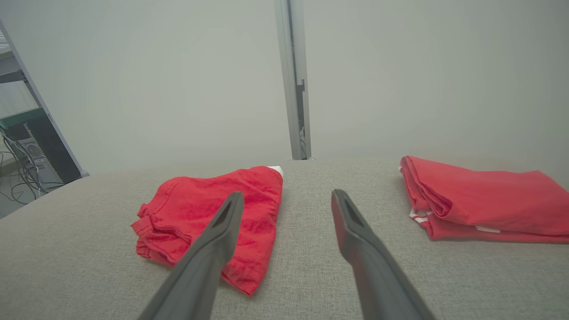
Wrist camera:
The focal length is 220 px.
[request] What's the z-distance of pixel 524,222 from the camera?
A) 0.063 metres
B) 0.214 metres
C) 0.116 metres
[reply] B
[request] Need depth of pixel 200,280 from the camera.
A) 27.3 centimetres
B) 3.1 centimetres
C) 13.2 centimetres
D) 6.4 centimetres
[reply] D
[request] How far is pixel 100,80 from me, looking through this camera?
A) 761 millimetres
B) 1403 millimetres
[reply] A
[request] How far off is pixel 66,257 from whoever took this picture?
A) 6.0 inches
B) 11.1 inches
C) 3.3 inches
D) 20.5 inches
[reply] B
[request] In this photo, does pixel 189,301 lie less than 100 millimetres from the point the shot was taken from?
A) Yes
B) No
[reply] A
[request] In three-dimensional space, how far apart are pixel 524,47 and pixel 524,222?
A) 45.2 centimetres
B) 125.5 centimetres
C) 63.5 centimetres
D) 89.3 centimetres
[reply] C
